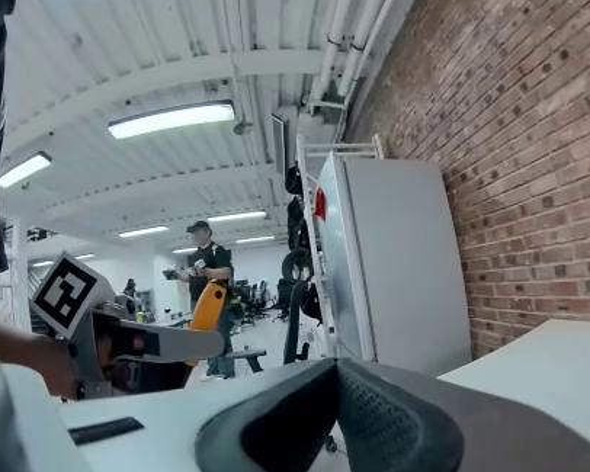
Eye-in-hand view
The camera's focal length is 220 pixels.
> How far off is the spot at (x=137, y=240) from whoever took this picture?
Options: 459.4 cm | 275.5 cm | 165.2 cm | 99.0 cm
459.4 cm
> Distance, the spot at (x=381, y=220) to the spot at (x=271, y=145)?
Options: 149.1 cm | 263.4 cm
263.4 cm
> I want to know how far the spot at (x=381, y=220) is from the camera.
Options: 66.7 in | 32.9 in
32.9 in
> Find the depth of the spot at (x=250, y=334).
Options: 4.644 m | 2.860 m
4.644 m
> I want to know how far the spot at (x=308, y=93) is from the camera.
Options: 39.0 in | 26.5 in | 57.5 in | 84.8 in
84.8 in
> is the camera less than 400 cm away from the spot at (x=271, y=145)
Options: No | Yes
Yes
